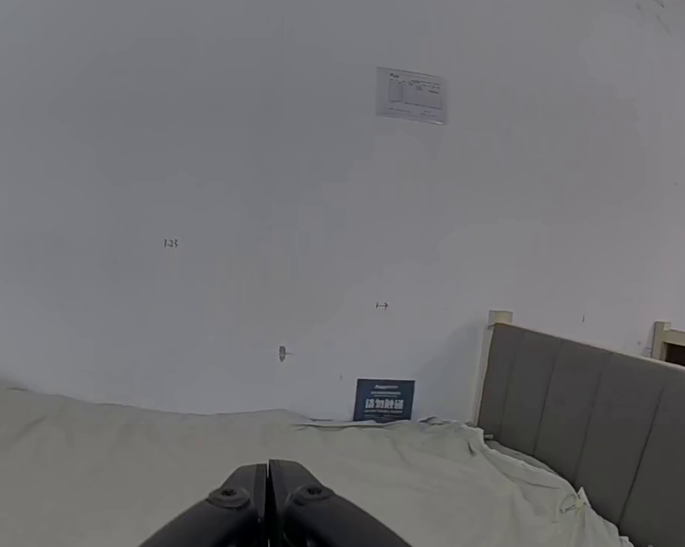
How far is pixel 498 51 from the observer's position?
1.28 metres

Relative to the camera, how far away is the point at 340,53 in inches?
47.07

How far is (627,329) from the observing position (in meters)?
1.40

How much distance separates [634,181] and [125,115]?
5.815 ft

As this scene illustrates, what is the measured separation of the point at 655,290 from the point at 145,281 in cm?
181.0

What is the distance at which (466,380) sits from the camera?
1.28m

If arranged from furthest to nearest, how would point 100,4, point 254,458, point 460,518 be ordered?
point 100,4 → point 254,458 → point 460,518

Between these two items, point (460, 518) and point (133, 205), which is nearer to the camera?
point (460, 518)

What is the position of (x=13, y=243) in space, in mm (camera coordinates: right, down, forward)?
(-984, -98, 1035)

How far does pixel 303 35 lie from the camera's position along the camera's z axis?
46.28 inches

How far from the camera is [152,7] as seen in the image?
1092 mm

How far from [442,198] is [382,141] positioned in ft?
0.79

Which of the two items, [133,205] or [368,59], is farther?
[368,59]

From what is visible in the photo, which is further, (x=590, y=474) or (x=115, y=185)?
(x=115, y=185)

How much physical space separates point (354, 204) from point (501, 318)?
0.53m

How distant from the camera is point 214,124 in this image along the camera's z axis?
3.731ft

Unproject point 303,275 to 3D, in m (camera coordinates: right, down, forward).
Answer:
(-0.108, 0.006, 1.188)

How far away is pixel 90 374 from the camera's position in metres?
1.08

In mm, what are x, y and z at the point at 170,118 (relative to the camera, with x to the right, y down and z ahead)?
(-484, -452, 1115)

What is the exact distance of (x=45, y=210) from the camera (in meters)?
1.05

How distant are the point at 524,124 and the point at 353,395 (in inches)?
40.18

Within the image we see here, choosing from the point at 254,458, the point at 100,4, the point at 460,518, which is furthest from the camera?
the point at 100,4

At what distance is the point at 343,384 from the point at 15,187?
1.17 m
